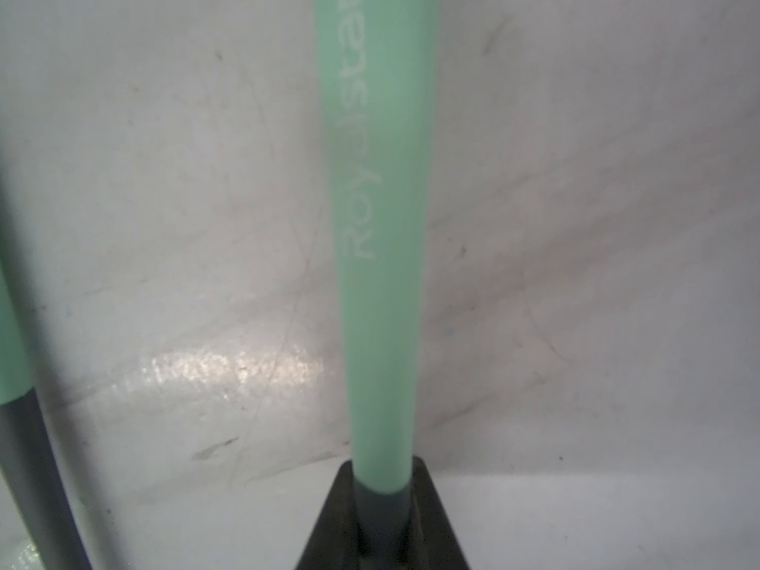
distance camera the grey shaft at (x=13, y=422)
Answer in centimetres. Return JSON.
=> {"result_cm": 9.0}
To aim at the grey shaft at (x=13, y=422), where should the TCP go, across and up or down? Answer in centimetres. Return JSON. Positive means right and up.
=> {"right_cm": -9.7, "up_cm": 1.7}
